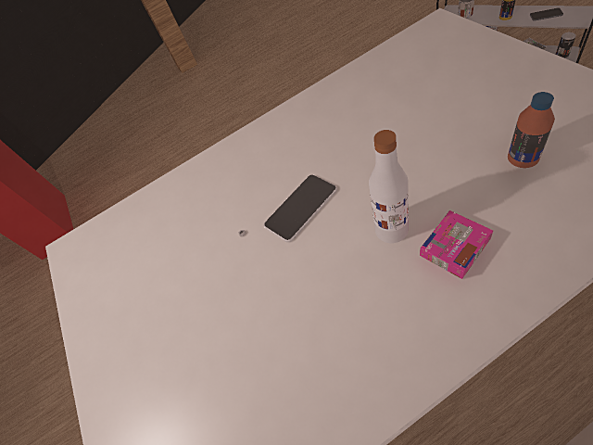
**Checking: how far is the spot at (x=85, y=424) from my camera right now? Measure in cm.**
64.2 centimeters.

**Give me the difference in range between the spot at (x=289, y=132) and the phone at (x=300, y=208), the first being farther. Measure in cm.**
About 15.1 centimeters.

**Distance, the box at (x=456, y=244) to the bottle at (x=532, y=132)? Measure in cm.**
It's about 23.2 centimeters.

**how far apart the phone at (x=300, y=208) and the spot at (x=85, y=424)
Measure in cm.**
Looks like 53.1 centimeters.

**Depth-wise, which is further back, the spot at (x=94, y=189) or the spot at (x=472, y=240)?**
The spot at (x=94, y=189).

